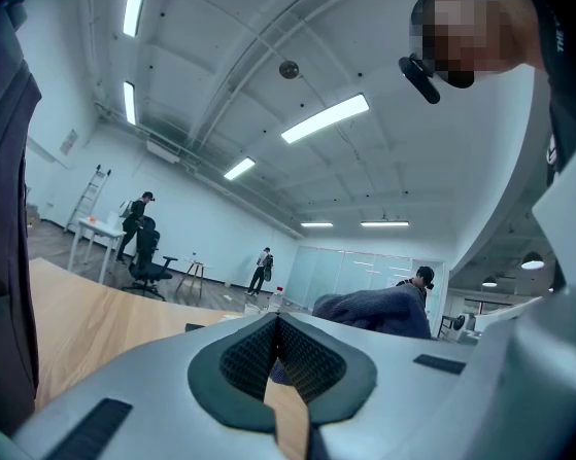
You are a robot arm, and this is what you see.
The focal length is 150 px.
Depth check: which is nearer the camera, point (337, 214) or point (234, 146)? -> point (234, 146)
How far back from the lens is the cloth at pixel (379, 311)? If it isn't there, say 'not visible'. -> approx. 0.4 feet
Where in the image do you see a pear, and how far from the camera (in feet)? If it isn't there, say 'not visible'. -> not visible
